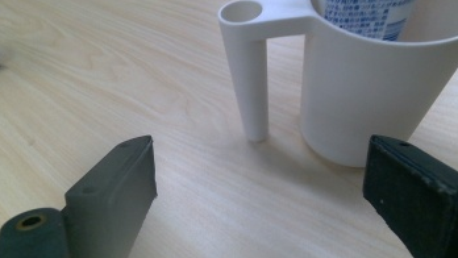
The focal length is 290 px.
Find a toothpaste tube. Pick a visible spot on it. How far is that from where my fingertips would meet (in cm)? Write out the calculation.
Where the fingertips would meet: pixel (256, 150), depth ≈ 11.2 cm
Toothpaste tube: pixel (366, 3), depth ≈ 11.8 cm
Ahead = object depth - fingertip depth = 11.8 - 11.2 = 0.6 cm
Right of the fingertips ≈ 4.6 cm
Down from the fingertips ≈ -6.1 cm
Total distance = √(ahead² + right² + down²) = √(0.6² + 4.6² + (-6.1)²) = 7.7 cm
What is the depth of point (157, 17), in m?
0.339
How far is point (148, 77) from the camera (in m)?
0.271
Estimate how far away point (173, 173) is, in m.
0.200
